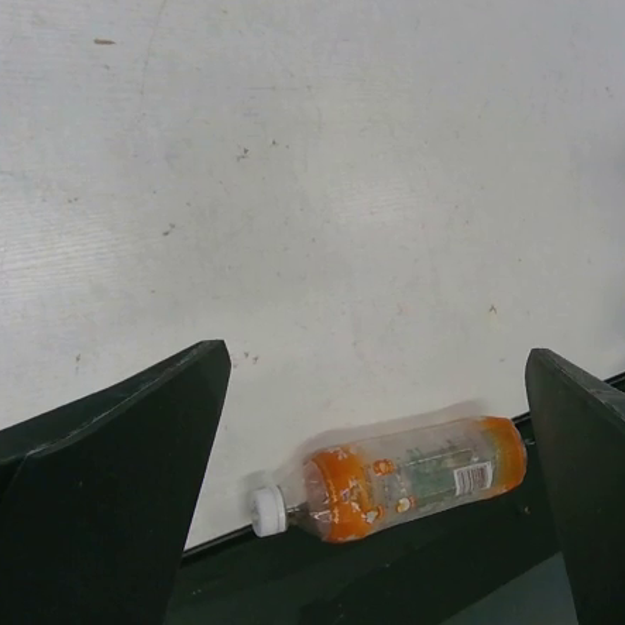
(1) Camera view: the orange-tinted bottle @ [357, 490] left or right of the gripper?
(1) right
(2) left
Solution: 2
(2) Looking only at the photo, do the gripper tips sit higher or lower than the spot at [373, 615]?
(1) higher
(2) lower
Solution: 1
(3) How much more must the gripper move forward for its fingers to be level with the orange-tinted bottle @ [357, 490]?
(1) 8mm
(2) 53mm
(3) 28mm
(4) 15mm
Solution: 2
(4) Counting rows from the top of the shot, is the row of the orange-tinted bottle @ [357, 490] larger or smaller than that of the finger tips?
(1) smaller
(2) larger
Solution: 2
